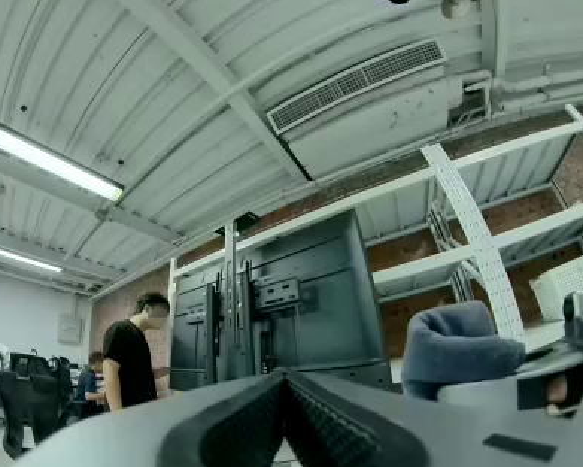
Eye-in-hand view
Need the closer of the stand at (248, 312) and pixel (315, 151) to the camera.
stand at (248, 312)
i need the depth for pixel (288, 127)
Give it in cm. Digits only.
153.2
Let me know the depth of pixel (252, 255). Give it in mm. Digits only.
1072
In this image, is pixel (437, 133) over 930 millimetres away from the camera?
yes
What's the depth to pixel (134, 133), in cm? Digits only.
160.1
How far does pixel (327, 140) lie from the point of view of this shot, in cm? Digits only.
166.2
